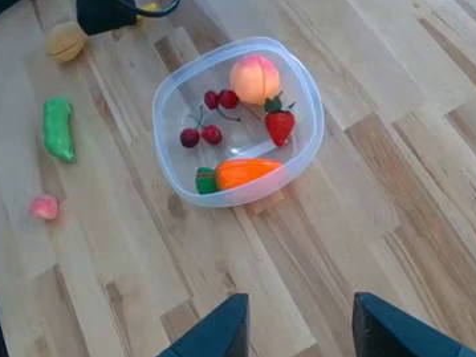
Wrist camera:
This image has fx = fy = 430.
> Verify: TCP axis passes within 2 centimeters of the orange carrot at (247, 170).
no
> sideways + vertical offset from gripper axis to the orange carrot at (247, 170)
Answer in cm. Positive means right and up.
[-3.0, -3.3]
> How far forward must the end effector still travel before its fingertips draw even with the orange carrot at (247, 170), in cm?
34.0
